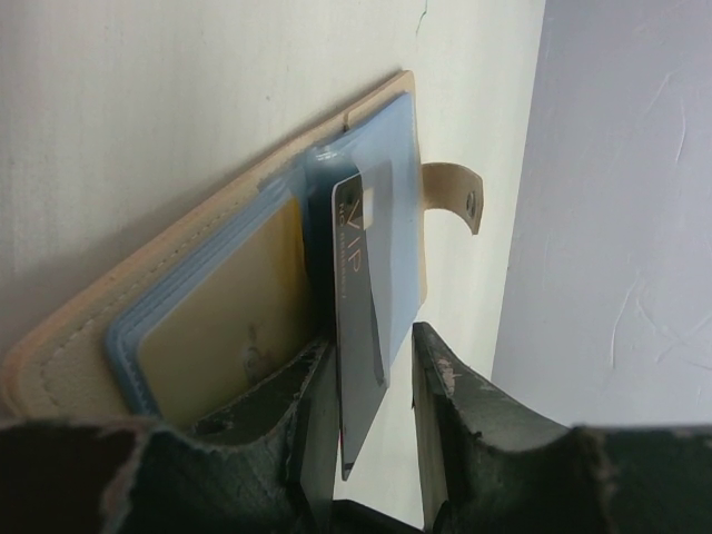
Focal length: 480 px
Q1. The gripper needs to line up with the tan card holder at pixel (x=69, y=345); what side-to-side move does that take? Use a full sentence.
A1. Compared with the fingertips, the tan card holder at pixel (x=69, y=345) sits off to the side by 0.046 metres left.

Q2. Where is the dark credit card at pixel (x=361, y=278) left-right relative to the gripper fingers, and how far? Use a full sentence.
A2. The lateral shift required before the jaws line up with the dark credit card at pixel (x=361, y=278) is 0.004 metres left.

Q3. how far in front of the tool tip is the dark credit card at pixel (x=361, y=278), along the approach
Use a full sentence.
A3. The dark credit card at pixel (x=361, y=278) lies ahead of the gripper tips, along the gripper axis, by 0.007 metres.

